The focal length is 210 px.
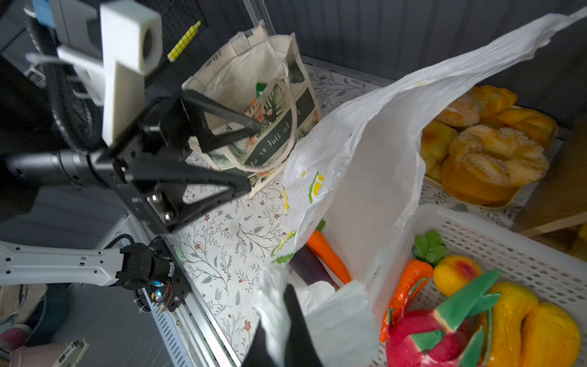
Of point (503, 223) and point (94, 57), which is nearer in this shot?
point (94, 57)

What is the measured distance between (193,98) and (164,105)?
1.07 inches

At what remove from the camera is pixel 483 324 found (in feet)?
0.95

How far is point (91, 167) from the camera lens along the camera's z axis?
17.3 cm

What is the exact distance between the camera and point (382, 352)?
1.144ft

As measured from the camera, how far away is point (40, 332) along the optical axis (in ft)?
1.90

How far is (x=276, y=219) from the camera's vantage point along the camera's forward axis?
523mm

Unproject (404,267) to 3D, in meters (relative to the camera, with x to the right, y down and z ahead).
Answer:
(0.220, 0.149, 0.370)

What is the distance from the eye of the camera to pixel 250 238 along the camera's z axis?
0.53 m

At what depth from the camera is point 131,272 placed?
45.3 centimetres

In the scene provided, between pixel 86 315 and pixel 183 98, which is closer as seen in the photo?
pixel 183 98

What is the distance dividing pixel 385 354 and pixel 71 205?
869 millimetres

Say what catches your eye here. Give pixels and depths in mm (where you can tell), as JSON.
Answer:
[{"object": "bag", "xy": [365, 159]}, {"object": "cream canvas tote", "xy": [253, 73], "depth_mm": 519}, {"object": "orange carrot", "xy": [327, 257]}]

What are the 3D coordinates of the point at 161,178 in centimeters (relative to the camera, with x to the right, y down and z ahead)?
(-8.0, 0.0, 13.7)

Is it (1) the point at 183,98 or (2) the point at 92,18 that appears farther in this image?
(1) the point at 183,98

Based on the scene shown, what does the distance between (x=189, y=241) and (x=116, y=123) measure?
0.50 meters

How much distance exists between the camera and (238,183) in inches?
6.19

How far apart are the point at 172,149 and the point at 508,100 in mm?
611
